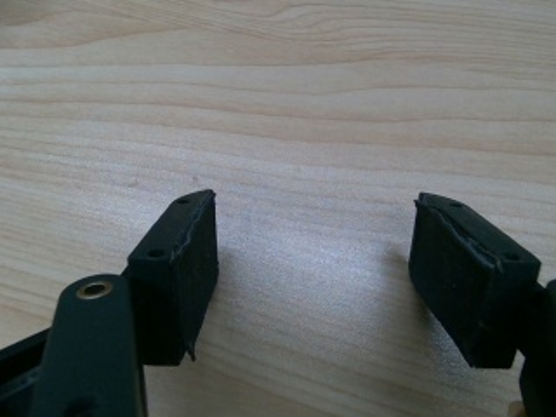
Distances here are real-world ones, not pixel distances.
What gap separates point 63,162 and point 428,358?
0.125 meters

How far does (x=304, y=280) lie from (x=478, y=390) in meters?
0.050

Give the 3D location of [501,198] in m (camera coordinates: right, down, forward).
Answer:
(0.071, -0.003, 0.118)

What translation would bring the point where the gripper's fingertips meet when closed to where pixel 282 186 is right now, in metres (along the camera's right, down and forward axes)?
(-0.009, -0.013, 0.008)

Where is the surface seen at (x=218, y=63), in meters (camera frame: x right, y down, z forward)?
(-0.023, -0.057, 0.149)

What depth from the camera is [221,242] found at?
0.112 metres

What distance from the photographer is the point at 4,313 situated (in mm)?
101

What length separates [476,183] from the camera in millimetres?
121

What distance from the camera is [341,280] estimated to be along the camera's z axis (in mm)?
105

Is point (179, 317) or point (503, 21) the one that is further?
point (503, 21)

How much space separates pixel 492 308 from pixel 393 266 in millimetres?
42

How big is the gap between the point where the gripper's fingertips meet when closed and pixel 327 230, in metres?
0.004

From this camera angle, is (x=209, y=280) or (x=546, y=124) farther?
(x=546, y=124)

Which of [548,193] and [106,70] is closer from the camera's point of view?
[548,193]

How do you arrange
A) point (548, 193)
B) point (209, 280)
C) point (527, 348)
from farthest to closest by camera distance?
point (548, 193) → point (209, 280) → point (527, 348)

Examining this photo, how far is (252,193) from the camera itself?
11.9cm

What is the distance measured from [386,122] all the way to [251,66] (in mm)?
57

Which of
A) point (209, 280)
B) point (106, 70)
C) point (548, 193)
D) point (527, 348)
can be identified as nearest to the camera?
point (527, 348)

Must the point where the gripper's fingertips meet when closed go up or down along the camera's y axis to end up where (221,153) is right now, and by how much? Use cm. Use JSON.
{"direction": "up", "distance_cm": 2.5}

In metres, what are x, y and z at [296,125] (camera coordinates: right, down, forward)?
(0.007, -0.029, 0.133)

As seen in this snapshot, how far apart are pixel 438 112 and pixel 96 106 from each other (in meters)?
0.124

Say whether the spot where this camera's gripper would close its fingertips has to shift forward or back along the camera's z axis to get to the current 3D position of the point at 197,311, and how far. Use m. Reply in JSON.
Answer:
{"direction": "back", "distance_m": 0.035}

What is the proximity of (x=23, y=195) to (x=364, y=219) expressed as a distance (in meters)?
0.107

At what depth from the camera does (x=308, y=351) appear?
9.6cm

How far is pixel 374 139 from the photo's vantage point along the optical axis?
0.130 metres

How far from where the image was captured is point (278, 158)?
12.6 centimetres

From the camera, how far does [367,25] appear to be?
0.526 ft
